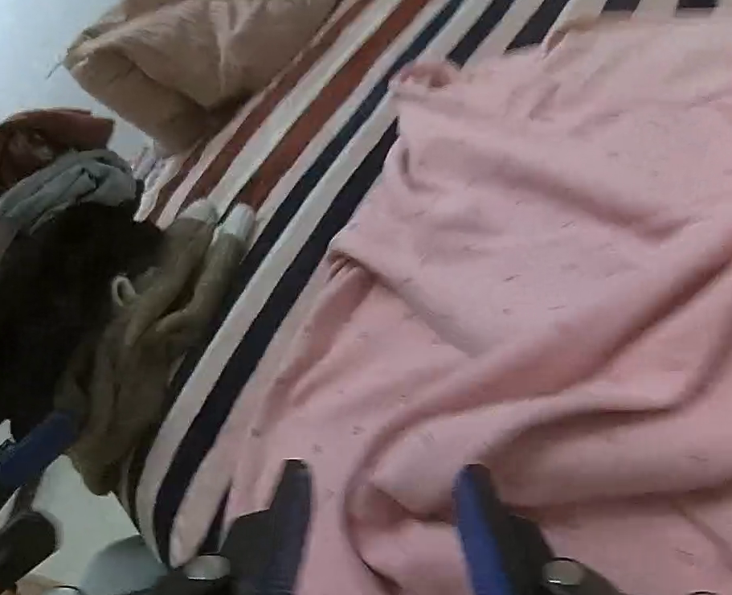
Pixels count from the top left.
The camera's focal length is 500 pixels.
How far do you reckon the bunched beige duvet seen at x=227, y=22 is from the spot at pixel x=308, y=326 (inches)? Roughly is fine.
23 inches
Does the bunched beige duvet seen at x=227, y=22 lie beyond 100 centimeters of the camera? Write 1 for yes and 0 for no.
0
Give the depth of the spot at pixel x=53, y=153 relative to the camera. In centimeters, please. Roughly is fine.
35 centimeters
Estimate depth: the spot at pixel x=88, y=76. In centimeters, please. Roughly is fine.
61 centimeters
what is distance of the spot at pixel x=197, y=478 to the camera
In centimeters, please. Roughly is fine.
29 centimeters
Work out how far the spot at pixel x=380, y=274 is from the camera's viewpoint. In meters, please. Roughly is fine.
0.27 meters
